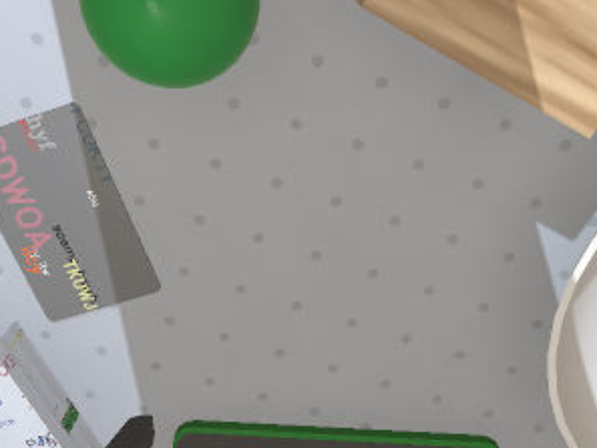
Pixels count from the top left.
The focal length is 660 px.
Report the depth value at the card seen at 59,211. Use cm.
~26.9 cm
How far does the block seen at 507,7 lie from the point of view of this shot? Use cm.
~18.1 cm
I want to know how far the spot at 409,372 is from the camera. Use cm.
~29.6 cm
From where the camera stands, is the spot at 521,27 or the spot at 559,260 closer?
the spot at 521,27
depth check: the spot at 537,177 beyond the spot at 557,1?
yes
